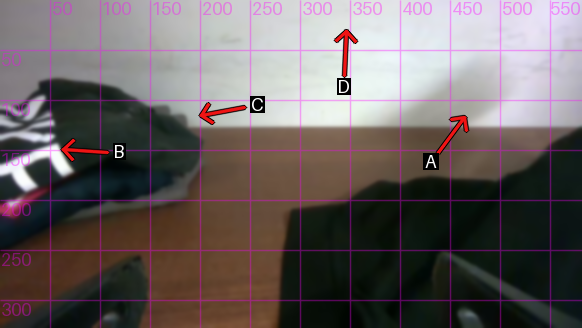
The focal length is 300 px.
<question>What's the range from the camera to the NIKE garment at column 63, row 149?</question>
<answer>It's 303 millimetres away.</answer>
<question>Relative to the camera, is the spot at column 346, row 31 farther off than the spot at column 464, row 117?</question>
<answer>Nope</answer>
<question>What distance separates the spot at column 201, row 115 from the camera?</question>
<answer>The spot at column 201, row 115 sits about 610 millimetres away.</answer>
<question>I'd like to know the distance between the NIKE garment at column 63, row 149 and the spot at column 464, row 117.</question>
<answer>About 735 millimetres apart.</answer>
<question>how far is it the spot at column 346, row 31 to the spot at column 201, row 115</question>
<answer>Looks like 332 millimetres.</answer>
